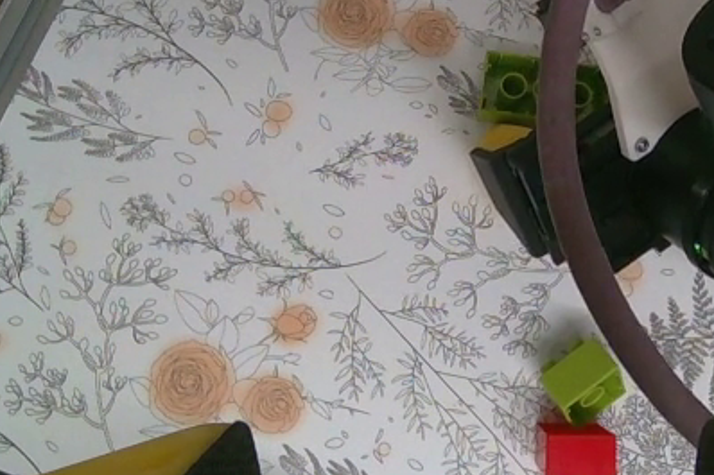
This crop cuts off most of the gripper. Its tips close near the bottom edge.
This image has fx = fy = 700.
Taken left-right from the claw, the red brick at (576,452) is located 4.7 cm to the right.
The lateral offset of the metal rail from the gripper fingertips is 23.8 cm to the left.
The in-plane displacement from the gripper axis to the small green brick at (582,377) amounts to 5.0 cm to the right and 13.5 cm down.
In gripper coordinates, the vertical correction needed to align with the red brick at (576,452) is 16.3 cm down.
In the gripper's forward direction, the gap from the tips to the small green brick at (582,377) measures 17.5 cm.
